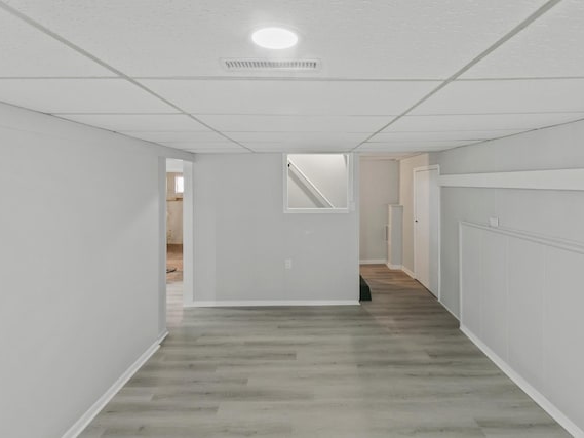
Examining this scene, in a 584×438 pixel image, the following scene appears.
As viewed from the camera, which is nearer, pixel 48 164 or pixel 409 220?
pixel 48 164

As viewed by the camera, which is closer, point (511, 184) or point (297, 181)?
point (511, 184)

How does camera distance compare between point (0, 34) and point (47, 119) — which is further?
point (47, 119)

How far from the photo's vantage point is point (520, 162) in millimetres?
3112

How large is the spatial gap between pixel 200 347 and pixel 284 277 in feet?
5.58

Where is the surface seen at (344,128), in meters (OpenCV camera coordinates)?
(0.39, -0.67, 2.86)

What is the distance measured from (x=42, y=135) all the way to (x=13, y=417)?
1543 millimetres

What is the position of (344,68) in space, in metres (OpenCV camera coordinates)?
(0.18, -0.53, 1.35)

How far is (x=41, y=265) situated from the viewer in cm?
232

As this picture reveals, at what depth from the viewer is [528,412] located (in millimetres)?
2723

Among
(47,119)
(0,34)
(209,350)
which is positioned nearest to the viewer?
(0,34)

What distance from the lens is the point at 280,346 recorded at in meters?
4.03

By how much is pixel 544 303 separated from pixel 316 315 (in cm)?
274

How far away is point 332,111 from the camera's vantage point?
2152mm

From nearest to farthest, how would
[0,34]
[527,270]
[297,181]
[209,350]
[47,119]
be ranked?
[0,34]
[47,119]
[527,270]
[209,350]
[297,181]

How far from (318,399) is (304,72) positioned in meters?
2.51

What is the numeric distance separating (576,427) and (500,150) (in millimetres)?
2207

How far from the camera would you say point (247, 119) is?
97.4 inches

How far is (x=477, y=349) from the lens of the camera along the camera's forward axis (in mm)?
3827

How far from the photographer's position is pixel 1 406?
2021mm

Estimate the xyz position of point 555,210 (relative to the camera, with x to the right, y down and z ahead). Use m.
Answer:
(1.88, -0.06, 2.70)

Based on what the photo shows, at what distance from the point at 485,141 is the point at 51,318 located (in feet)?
12.6

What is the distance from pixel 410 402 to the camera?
2909mm
